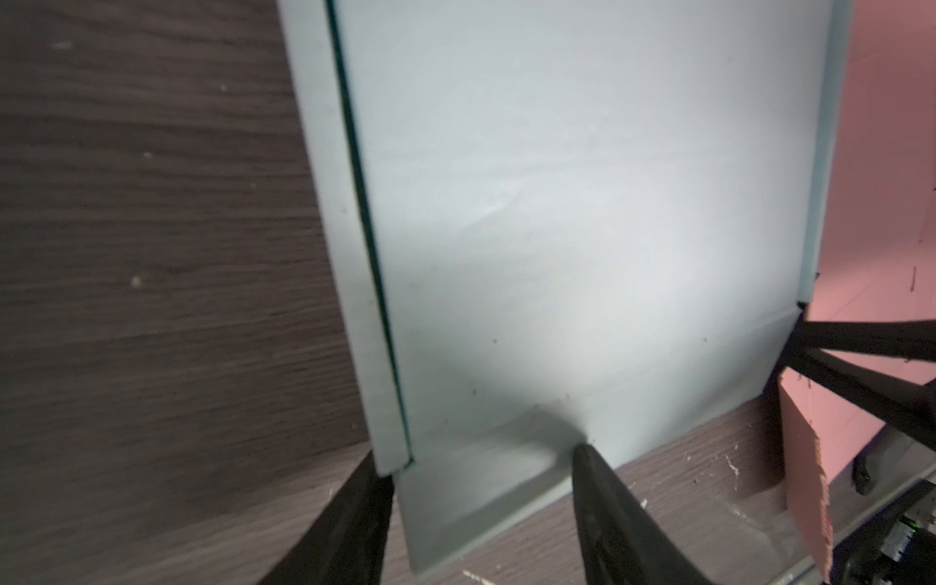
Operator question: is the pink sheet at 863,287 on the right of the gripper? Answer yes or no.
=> Yes
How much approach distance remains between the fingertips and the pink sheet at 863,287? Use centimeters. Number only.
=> 13.4
